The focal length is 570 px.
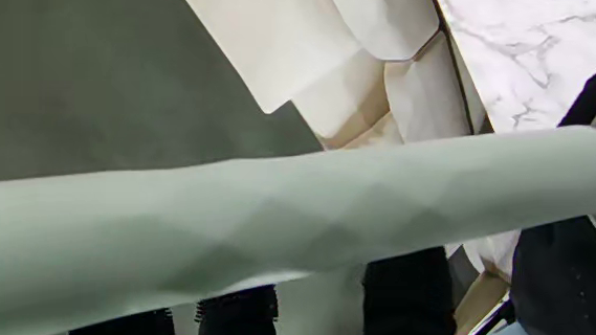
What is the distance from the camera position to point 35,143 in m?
0.597

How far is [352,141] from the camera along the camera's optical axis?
0.837m

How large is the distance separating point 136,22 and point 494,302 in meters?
1.125

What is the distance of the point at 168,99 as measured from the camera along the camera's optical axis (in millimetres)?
666

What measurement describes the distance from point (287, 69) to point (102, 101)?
23.5 centimetres

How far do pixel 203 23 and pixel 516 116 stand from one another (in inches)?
14.03

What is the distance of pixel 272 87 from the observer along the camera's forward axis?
72.7cm

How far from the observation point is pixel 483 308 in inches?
55.32

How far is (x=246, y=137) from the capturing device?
759 mm

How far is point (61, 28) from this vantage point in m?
0.550

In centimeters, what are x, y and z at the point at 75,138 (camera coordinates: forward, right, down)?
(62.1, -25.2, -3.2)

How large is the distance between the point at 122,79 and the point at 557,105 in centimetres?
44.2

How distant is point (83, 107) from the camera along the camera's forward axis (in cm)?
60.9

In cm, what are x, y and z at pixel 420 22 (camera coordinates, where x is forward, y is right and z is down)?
(77.6, 15.7, -19.0)

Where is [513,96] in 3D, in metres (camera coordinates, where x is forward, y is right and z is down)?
(0.619, 0.218, -0.073)

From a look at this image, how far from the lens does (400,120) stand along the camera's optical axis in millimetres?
855
